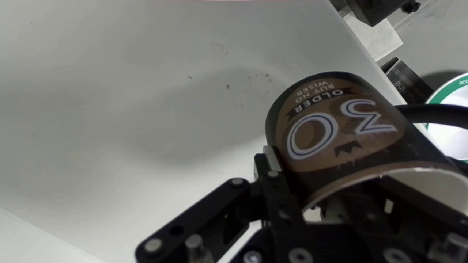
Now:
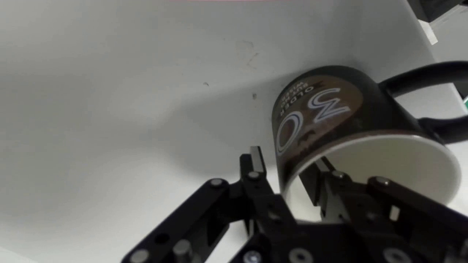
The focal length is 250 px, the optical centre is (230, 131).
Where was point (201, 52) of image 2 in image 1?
[185, 52]
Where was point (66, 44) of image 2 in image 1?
[84, 47]
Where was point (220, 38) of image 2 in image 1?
[198, 41]
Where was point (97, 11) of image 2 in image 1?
[106, 21]
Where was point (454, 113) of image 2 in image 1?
[390, 100]
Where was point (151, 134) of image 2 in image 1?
[149, 119]
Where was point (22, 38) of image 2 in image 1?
[52, 43]
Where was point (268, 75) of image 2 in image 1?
[238, 70]
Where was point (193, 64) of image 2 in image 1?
[179, 61]
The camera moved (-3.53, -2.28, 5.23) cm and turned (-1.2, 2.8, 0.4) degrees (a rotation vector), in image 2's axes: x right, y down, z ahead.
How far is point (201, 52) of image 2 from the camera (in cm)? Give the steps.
Same point in image 1: (185, 52)
Lens distortion: small
Corrected for the turn = (185, 52) rotated by (1.2, -2.8, -0.4) degrees = (171, 46)
Parallax in x = 171 - 201 = -30 px
Pixels from centre = 171 - 230 = -59 px
Depth = (focal length · move right - pixels from centre · move ahead) / parallax = (250 · (-3.53) - (-59) · 5.23) / (-30) = (-882.5 - (-308.57)) / (-30) = -573.93 / (-30) = 19.1 cm
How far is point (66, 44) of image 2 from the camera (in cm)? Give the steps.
Same point in image 1: (84, 47)
Lens distortion: small
Corrected for the turn = (84, 47) rotated by (1.2, -2.8, -0.4) degrees = (65, 40)
Parallax in y = 40 - 44 = -4 px, too small to triangulate
Depth by eye ≈ 19.5 cm
